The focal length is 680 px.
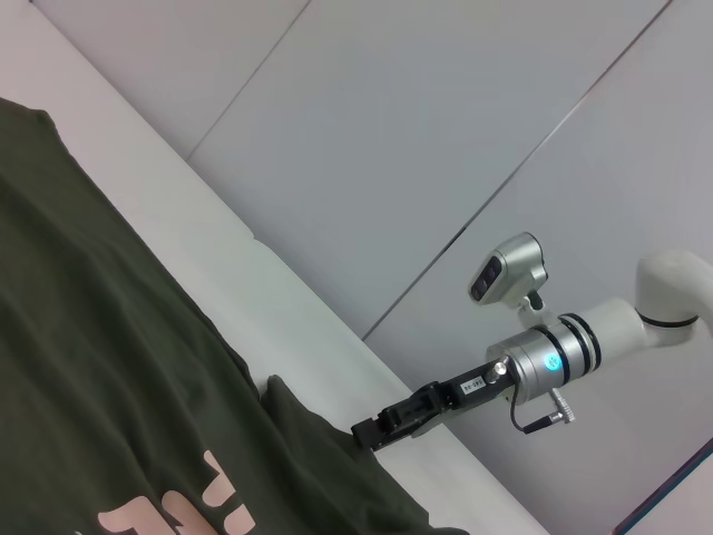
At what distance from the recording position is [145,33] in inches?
41.11

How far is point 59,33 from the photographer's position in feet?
3.502

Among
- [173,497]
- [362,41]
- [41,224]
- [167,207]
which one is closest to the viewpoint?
[173,497]

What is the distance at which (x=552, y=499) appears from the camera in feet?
2.778

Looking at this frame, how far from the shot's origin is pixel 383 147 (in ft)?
3.032

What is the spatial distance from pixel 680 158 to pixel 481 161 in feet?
0.758

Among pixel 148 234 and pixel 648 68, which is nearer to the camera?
pixel 148 234

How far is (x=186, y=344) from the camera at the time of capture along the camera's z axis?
51.8 centimetres

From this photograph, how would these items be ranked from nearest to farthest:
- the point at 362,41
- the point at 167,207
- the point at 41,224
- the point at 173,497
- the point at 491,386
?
the point at 173,497 < the point at 41,224 < the point at 491,386 < the point at 167,207 < the point at 362,41

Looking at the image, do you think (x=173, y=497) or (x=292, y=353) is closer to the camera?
(x=173, y=497)

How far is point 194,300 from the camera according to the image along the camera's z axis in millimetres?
611

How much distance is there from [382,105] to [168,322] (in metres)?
0.516

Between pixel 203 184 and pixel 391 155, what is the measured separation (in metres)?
0.272

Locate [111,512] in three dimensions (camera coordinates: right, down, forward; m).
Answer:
(-0.115, 0.116, 0.331)

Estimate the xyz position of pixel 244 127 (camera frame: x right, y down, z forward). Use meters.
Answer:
(-0.153, -0.210, 0.991)

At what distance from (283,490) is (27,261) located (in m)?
0.229

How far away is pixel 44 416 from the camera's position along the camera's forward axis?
35.1 centimetres

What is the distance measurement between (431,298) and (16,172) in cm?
52.6

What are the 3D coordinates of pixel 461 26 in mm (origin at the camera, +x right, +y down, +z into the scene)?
(147, -322, 896)

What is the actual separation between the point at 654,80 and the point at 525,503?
1.769 feet

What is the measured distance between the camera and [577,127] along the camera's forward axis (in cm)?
84.8

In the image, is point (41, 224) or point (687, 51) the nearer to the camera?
point (41, 224)

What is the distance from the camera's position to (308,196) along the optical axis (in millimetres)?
957
